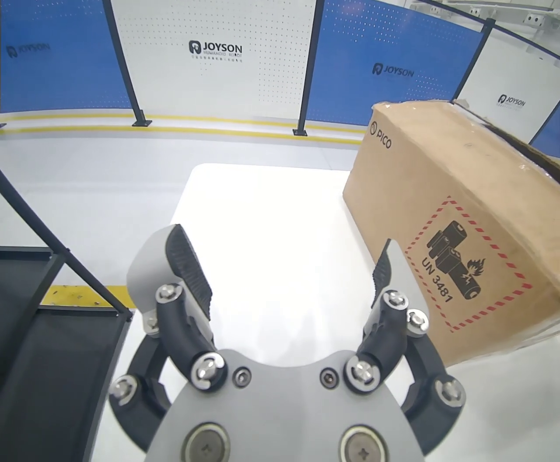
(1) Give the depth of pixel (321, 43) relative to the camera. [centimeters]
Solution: 157.3 cm.
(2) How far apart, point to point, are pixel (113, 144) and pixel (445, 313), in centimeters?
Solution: 214.4 cm.
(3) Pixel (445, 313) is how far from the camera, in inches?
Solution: 7.7 in.
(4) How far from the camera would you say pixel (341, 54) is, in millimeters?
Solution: 1633 mm.
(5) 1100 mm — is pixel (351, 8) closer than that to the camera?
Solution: No.
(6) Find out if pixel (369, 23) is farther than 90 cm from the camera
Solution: Yes.
